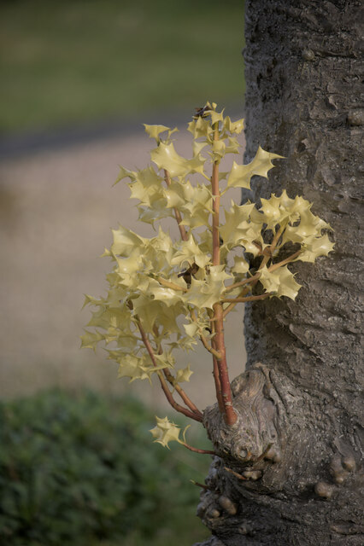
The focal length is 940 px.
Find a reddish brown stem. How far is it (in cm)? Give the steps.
Location: (219, 307)
Edges: (214, 125), (226, 422)
Size in pixels = √((226 - 214)² + (422 - 125)²) = 297 px
Real size ≈ 27.7 cm
Depth = focal length × real size / size in pixels = 940 × 27.7 / 297 = 87.7 cm
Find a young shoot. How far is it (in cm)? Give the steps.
Location: (197, 261)
Edges: (154, 435), (241, 120)
Size in pixels = √((241 - 154)² + (435 - 120)²) = 327 px
Real size ≈ 30.6 cm
Depth = focal length × real size / size in pixels = 940 × 30.6 / 327 = 88.0 cm
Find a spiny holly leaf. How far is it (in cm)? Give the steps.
Location: (251, 169)
Edges: (227, 184), (276, 153)
Size in pixels = √((276 - 227)² + (184 - 153)²) = 58 px
Real size ≈ 5.3 cm
Depth = focal length × real size / size in pixels = 940 × 5.3 / 58 = 85.9 cm
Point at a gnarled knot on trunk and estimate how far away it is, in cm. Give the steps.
Location: (249, 425)
Edges: (242, 479), (259, 363)
Size in pixels = √((259 - 242)² + (479 - 363)²) = 117 px
Real size ≈ 11.6 cm
Depth = focal length × real size / size in pixels = 940 × 11.6 / 117 = 93.2 cm
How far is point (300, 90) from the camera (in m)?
0.94
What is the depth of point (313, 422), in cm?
94.8
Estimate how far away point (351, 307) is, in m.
0.94
